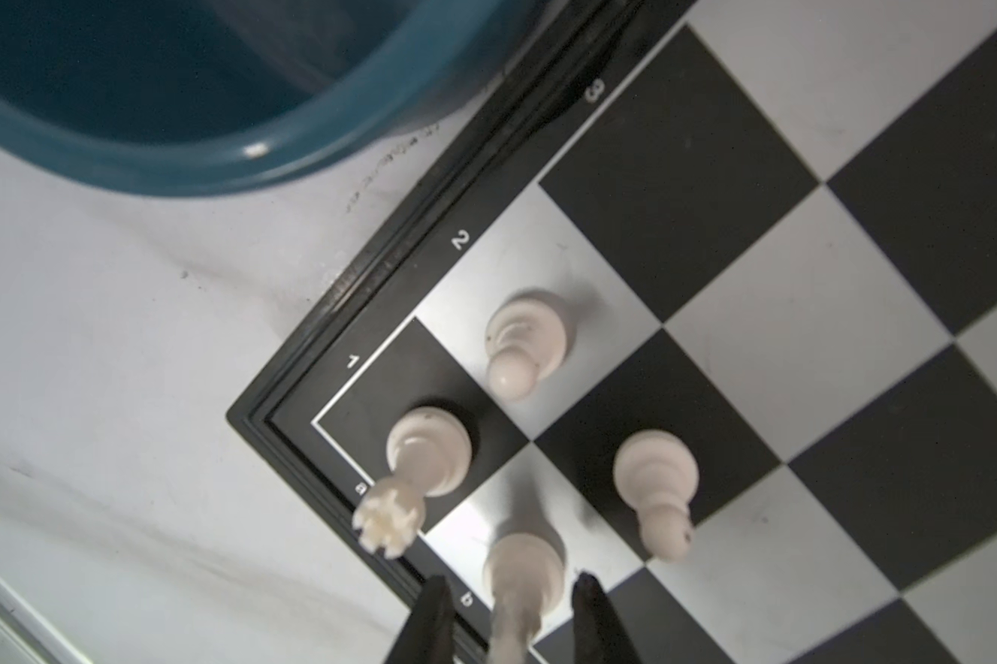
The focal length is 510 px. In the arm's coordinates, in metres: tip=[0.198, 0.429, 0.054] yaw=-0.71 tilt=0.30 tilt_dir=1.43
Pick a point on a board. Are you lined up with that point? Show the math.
Board: at (853, 162)
Where the gripper would land: (508, 577)
Gap right in the picture ≈ 0.058 m
Gap up in the picture ≈ 0.075 m
Picture right, in the arm's axes = (cos(yaw), sin(yaw)) = (cos(-0.71), sin(-0.71)) = (0.758, -0.652)
Picture up, in the arm's axes = (-sin(yaw), cos(yaw)) = (0.652, 0.758)
Move = gap right · picture right + gap up · picture up = 0.058 · (0.758, -0.652) + 0.075 · (0.652, 0.758) = (0.093, 0.019) m
Goal = tip + move = (0.198, 0.429) + (0.093, 0.019) = (0.291, 0.448) m
Length of the move = √(0.093² + 0.019²) = 0.095 m
Lined up (within 0.02 m)? 0.095 ≥ 0.02, so no
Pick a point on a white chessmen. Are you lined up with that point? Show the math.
White chessmen: at (528, 328)
Where the gripper would land: (508, 577)
Gap right in the picture ≈ 0.003 m
Gap up in the picture ≈ 0.047 m
Picture right, in the arm's axes = (cos(yaw), sin(yaw)) = (cos(-0.71), sin(-0.71)) = (0.758, -0.652)
Picture up, in the arm's axes = (-sin(yaw), cos(yaw)) = (0.652, 0.758)
Move = gap right · picture right + gap up · picture up = 0.003 · (0.758, -0.652) + 0.047 · (0.652, 0.758) = (0.033, 0.034) m
Goal = tip + move = (0.198, 0.429) + (0.033, 0.034) = (0.231, 0.463) m
Length of the move = √(0.033² + 0.034²) = 0.047 m
Lined up (within 0.02 m)? 0.047 ≥ 0.02, so no
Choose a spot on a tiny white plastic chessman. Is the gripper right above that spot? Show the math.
Tiny white plastic chessman: at (428, 444)
Where the gripper would land: (508, 577)
Gap right in the picture ≈ -0.017 m
Gap up in the picture ≈ 0.024 m
Picture right, in the arm's axes = (cos(yaw), sin(yaw)) = (cos(-0.71), sin(-0.71)) = (0.758, -0.652)
Picture up, in the arm's axes = (-sin(yaw), cos(yaw)) = (0.652, 0.758)
Move = gap right · picture right + gap up · picture up = -0.017 · (0.758, -0.652) + 0.024 · (0.652, 0.758) = (0.003, 0.029) m
Goal = tip + move = (0.198, 0.429) + (0.003, 0.029) = (0.201, 0.458) m
Length of the move = √(0.003² + 0.029²) = 0.029 m
Lined up (within 0.02 m)? 0.029 ≥ 0.02, so no
